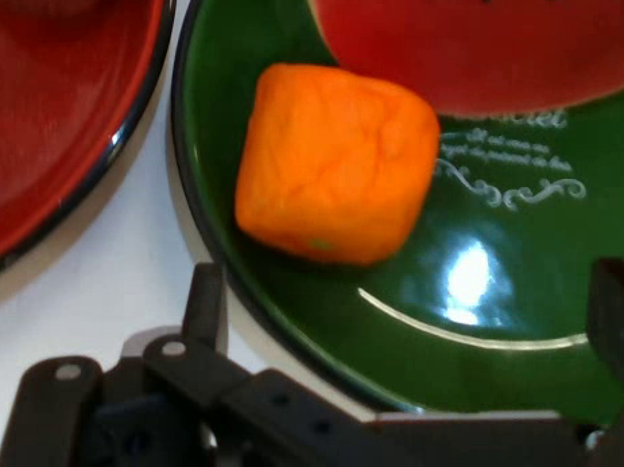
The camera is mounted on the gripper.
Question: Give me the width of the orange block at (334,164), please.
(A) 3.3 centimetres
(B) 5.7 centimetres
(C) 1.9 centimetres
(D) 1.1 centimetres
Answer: B

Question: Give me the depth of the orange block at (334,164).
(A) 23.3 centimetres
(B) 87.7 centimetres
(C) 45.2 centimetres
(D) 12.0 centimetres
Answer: A

